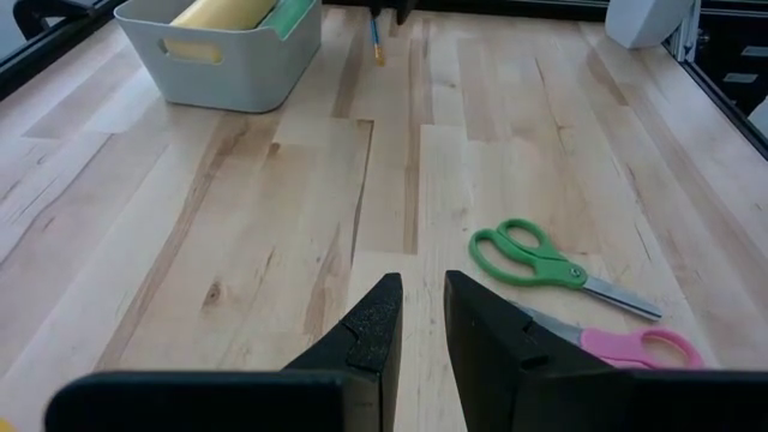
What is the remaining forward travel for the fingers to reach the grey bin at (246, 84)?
The grey bin at (246, 84) is 10.5 inches ahead.
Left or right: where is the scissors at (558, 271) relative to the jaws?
For the scissors at (558, 271), it's right.
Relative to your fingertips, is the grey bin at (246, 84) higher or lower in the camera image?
In the camera image, the grey bin at (246, 84) appears higher than the fingertips.
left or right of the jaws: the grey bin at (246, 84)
Looks like left.
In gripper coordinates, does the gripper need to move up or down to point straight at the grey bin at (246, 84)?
To aim directly at the grey bin at (246, 84), the end effector must shift, in its own frame, up.
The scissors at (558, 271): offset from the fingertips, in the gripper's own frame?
The gripper should go 4.1 inches to the right, 2.5 inches down and 5.3 inches forward.
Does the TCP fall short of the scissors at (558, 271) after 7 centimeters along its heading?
Yes
